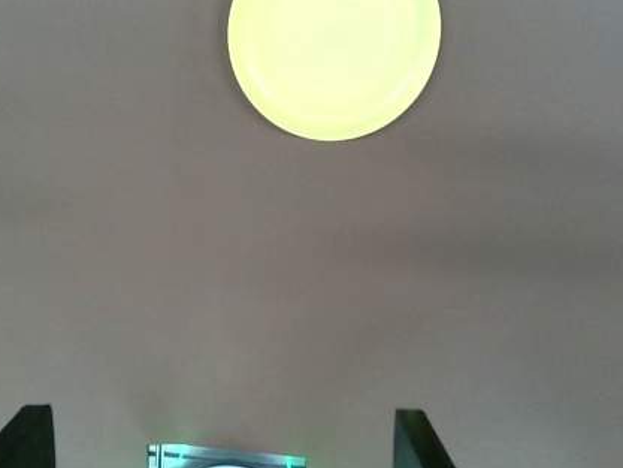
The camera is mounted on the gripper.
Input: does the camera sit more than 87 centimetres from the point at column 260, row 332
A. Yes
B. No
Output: B
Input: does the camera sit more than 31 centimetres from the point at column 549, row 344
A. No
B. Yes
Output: B
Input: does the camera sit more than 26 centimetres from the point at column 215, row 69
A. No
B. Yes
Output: B
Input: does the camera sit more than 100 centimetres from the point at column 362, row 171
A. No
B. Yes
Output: A
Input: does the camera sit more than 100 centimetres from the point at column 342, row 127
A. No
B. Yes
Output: A
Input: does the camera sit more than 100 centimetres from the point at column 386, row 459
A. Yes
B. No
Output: B
